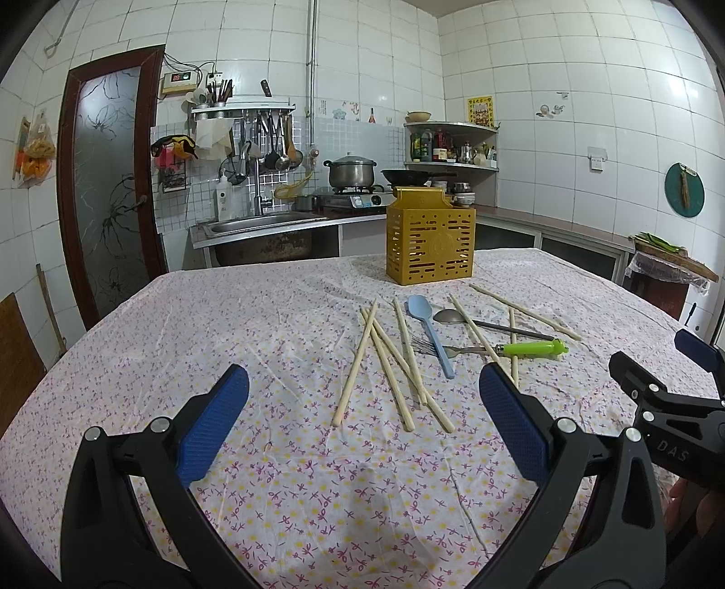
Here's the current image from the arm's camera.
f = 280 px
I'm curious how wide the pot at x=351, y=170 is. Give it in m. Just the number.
0.238
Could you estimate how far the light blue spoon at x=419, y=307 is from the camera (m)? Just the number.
0.383
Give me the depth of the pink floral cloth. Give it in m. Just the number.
0.136
